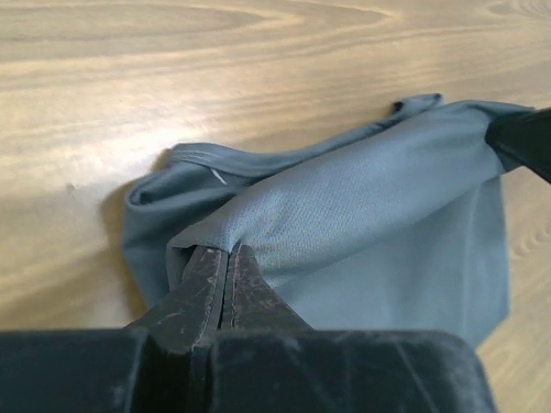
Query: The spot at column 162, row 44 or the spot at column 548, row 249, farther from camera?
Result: the spot at column 548, row 249
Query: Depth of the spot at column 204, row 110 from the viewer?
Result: roughly 20.9 centimetres
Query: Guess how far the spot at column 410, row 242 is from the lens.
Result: roughly 26.8 centimetres
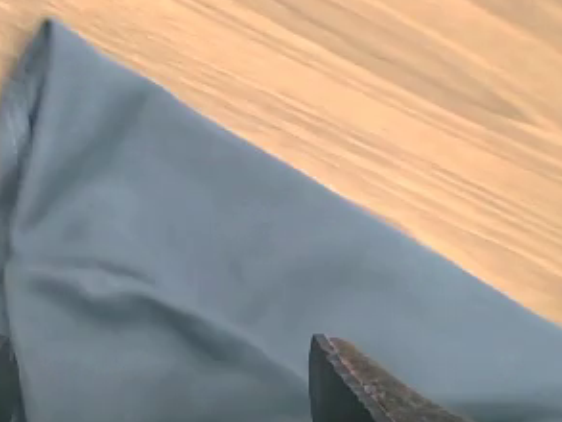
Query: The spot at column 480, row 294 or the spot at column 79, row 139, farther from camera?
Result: the spot at column 480, row 294
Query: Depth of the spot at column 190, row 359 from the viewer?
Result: roughly 26.3 centimetres
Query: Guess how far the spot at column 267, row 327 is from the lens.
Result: roughly 28.3 centimetres
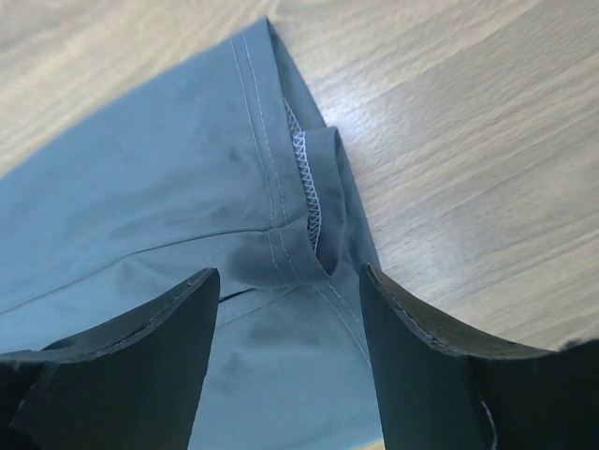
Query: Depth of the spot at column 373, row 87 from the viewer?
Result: roughly 17.9 centimetres
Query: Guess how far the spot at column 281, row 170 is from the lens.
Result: roughly 18.6 centimetres
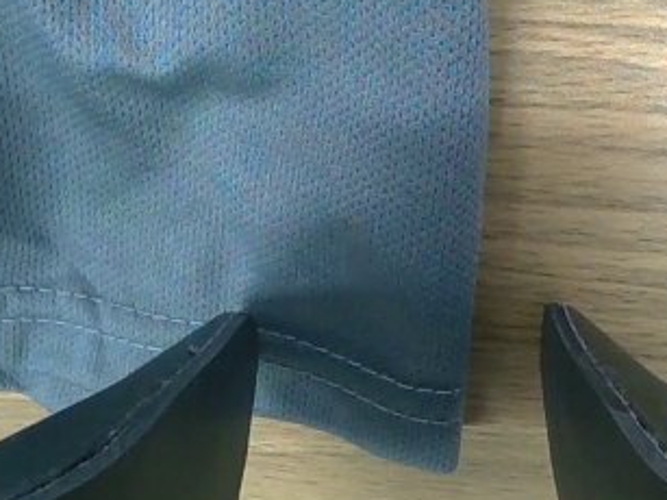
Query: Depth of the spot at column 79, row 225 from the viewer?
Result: roughly 15.3 centimetres
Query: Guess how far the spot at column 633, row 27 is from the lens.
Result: roughly 12.1 centimetres
